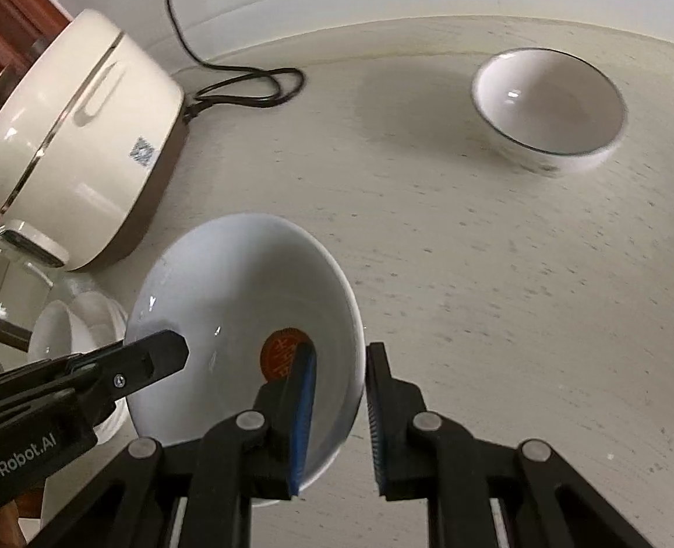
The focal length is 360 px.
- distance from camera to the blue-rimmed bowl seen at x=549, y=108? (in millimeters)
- 226 mm from the camera.
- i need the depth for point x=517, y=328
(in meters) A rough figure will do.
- Approximately 0.21 m.
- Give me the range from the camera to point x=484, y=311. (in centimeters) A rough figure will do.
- Maybe 22 cm.
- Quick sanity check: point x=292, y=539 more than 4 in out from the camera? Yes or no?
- Yes
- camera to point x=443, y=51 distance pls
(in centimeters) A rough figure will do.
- About 31 cm from the camera.
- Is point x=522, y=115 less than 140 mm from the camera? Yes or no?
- No
